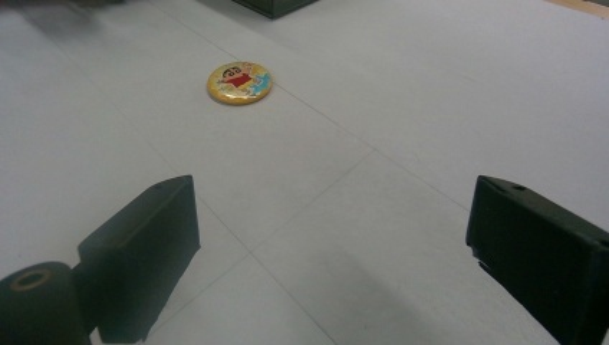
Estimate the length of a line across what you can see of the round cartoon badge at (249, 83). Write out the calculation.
Actual size ≈ 4.3 cm
Endpoints: (207, 83), (272, 83)
Size in the image = 272 − 207 = 65 px
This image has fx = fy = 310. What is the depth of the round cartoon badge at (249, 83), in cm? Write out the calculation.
Distance from the camera = focal length × actual size ÷ size in the image = 310 × 4.3 ÷ 65 = 20.5 cm
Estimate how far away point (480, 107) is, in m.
0.212
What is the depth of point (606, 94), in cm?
22.6
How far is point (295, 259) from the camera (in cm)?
14.0
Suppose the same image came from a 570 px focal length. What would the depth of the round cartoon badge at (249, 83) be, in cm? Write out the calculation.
Distance from the camera = focal length × actual size ÷ size in the image = 570 × 4.3 ÷ 65 = 37.7 cm
